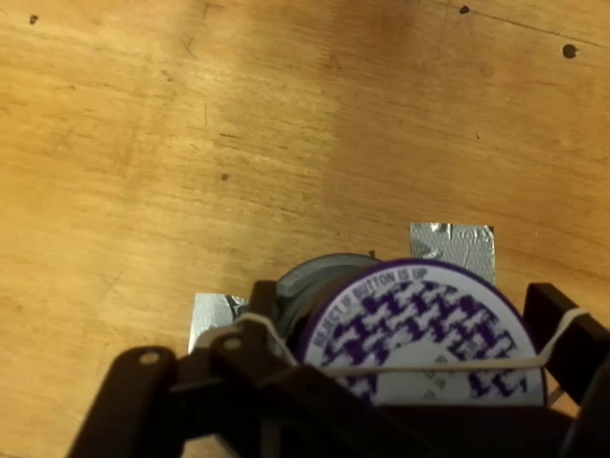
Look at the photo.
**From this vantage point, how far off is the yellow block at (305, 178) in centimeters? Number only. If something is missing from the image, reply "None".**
None

**What depth does the camera see the spot at pixel (403, 239) at in centimeters? Number only.**
26.4

**Point to a pale elastic. If something is missing from the image, reply "None".**
(458, 366)

